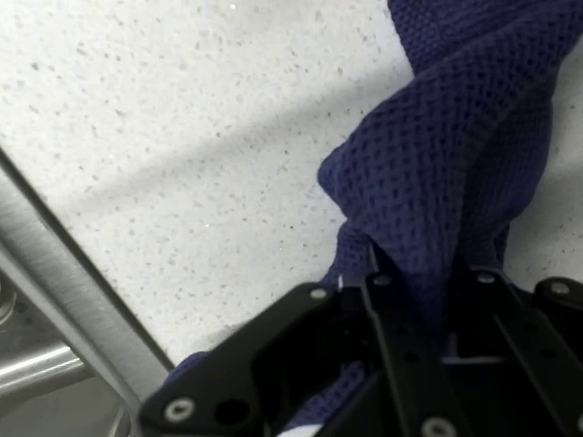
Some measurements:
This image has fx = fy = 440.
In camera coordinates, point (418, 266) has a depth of 5 inches.
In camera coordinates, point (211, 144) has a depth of 8 inches.
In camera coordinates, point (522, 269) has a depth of 10 inches.
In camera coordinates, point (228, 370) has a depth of 4 inches.
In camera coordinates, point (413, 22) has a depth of 7 inches.
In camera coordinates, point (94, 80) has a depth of 8 inches.
